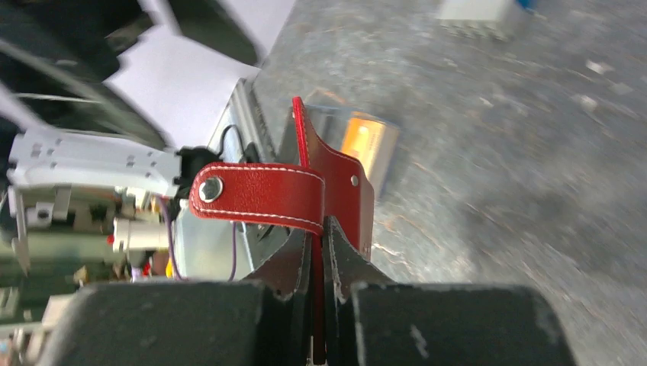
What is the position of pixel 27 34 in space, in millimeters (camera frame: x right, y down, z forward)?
(-125, -63, 139)

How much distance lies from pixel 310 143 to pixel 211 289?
4.39 inches

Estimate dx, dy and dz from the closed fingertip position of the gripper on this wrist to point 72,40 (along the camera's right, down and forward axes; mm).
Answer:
(-134, -95, 27)

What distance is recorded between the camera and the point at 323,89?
19.51 inches

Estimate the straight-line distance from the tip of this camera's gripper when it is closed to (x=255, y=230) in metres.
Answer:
0.459

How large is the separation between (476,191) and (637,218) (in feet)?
0.339

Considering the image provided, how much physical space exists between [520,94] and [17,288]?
574.4 centimetres

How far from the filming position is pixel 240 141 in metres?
0.700

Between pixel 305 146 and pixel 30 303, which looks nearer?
pixel 305 146

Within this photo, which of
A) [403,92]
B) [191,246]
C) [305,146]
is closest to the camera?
[305,146]

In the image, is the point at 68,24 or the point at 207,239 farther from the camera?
the point at 207,239

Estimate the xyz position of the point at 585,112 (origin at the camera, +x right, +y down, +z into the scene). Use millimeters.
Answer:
(184, -50, 228)

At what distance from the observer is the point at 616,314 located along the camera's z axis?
0.200 m

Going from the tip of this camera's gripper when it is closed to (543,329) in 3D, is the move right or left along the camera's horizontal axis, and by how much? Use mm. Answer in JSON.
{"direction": "right", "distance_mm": 22}

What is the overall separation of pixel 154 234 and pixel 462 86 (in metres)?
0.975

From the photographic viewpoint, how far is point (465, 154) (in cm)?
29.5

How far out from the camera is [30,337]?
9.464ft

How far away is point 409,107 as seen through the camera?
1.169 ft

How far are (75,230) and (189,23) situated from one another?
5.979 m

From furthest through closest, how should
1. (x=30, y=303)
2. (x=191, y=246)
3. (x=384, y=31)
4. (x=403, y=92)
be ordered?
(x=30, y=303)
(x=191, y=246)
(x=384, y=31)
(x=403, y=92)

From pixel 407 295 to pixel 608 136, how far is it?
0.856 feet

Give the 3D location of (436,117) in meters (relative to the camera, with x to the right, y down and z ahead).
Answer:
(0.114, -0.067, 0.326)

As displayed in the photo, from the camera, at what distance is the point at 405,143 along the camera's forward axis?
352 mm

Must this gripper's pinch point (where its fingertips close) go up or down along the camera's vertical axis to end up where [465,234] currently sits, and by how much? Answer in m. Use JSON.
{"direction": "down", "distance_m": 0.026}

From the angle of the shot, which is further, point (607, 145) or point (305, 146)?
point (607, 145)

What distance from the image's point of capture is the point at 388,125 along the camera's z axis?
1.140 ft

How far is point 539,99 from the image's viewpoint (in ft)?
0.828
